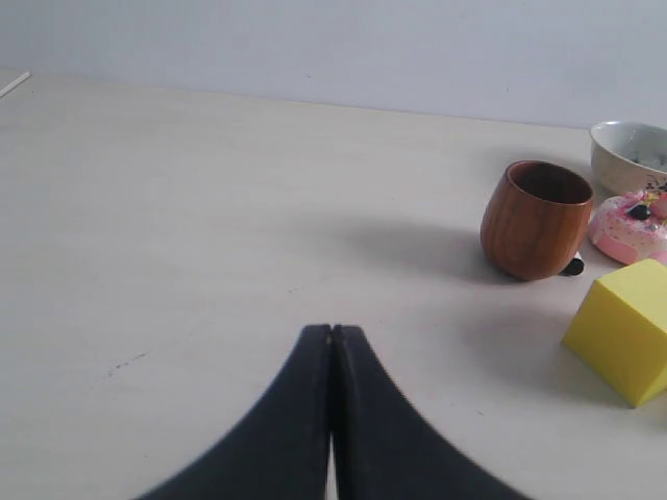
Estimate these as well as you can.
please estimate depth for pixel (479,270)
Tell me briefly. The camera is 42.0 centimetres from pixel (479,270).
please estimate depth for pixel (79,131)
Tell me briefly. The camera is 56.0 centimetres from pixel (79,131).
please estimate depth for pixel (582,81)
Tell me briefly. The camera is 65.2 centimetres from pixel (582,81).
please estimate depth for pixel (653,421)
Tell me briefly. The camera is 31.0 centimetres from pixel (653,421).
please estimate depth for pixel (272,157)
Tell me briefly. The camera is 54.9 centimetres from pixel (272,157).
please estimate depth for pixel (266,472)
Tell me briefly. The camera is 6.3 centimetres from pixel (266,472).
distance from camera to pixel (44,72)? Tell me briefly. It's roughly 67.7 centimetres from the lens.
